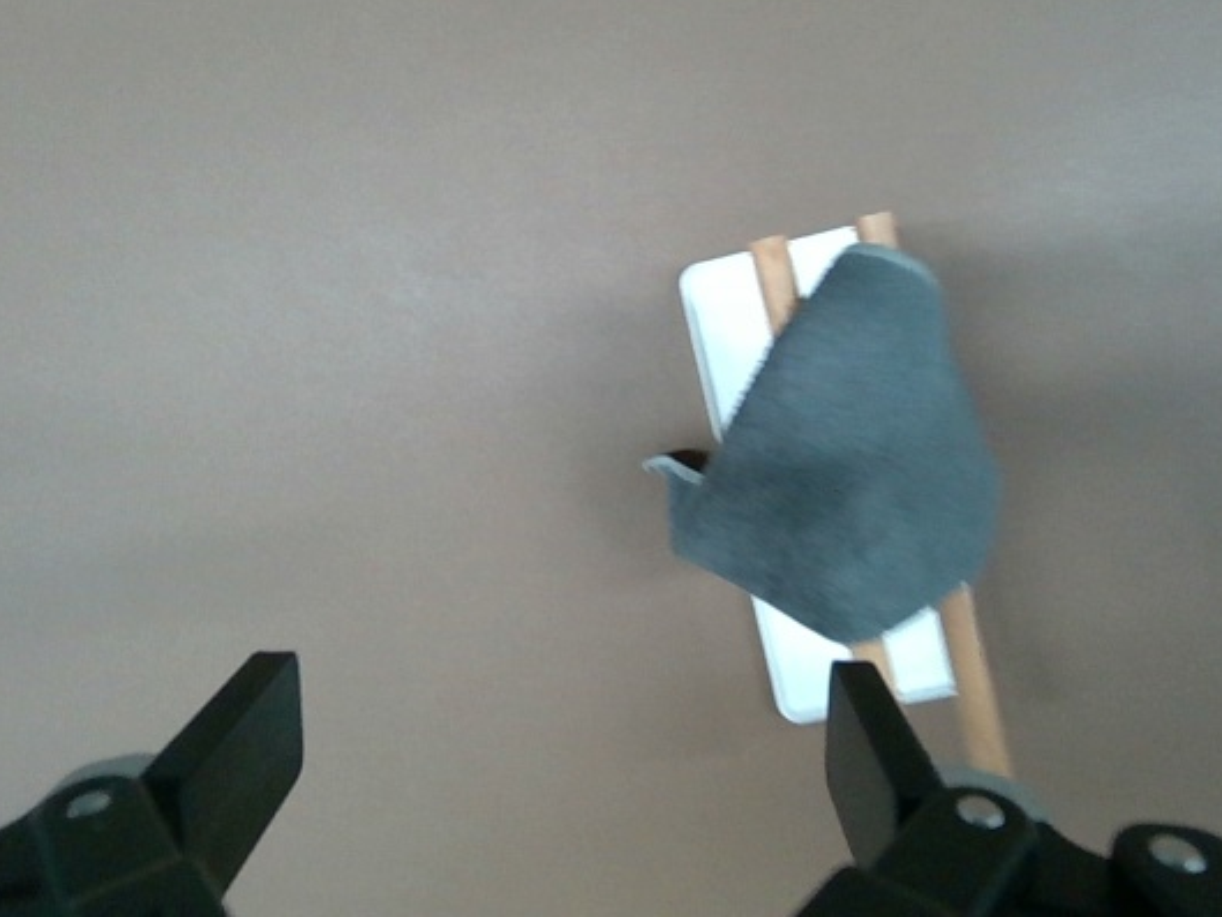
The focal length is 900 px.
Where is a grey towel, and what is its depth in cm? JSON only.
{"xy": [844, 500], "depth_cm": 31.6}
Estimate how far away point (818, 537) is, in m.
0.32
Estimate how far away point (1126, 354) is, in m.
0.43
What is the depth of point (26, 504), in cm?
48.5
